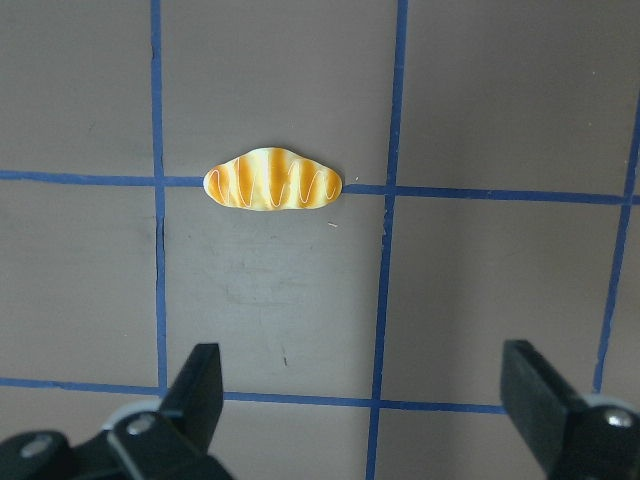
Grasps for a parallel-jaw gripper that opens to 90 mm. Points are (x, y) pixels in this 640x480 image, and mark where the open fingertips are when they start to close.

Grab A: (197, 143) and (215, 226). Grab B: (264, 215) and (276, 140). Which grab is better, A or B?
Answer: B

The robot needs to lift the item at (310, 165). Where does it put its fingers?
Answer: [[273, 137], [275, 217]]

